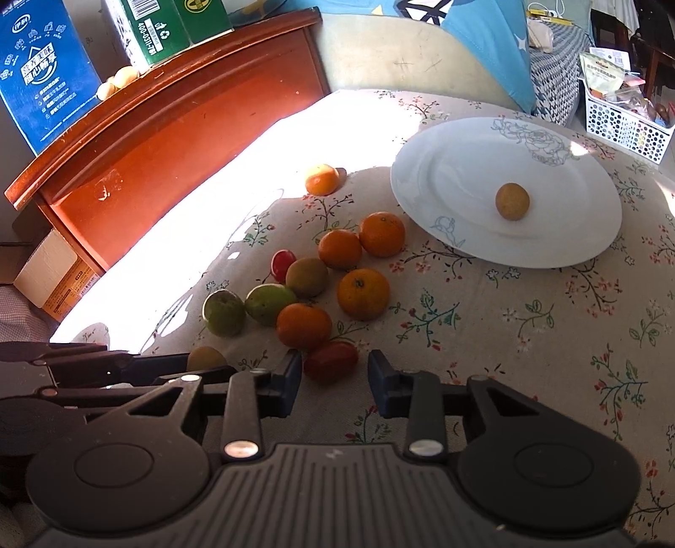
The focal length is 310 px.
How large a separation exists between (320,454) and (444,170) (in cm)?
25.5

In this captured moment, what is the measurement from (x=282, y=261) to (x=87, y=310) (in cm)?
25.8

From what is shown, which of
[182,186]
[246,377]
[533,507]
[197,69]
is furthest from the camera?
[182,186]

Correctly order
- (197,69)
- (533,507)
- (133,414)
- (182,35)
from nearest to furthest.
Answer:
(533,507) < (133,414) < (182,35) < (197,69)

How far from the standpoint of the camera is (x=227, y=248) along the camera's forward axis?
0.892 feet

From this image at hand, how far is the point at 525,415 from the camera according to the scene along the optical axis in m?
0.065

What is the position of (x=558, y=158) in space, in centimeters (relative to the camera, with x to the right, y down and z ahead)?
(21.1, -11.7, 22.1)

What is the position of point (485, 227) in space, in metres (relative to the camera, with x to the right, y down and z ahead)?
(0.107, -0.039, 0.200)

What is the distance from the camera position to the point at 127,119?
0.266 meters

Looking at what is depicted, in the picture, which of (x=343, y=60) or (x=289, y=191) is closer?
(x=289, y=191)

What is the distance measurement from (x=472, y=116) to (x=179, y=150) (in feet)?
1.169

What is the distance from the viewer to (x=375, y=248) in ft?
0.676

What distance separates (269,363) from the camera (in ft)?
0.612

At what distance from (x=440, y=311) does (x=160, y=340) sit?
209mm

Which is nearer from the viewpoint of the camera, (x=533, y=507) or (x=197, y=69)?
(x=533, y=507)

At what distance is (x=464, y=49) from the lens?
0.274m

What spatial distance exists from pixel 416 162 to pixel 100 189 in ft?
1.136

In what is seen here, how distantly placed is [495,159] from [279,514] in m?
0.299

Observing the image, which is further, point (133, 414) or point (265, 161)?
point (265, 161)

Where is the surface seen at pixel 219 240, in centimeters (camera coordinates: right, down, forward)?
(-10.8, -4.0, 28.2)

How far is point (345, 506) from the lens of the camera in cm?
4.2

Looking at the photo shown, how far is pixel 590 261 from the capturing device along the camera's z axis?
0.166 m

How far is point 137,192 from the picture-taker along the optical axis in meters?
0.320
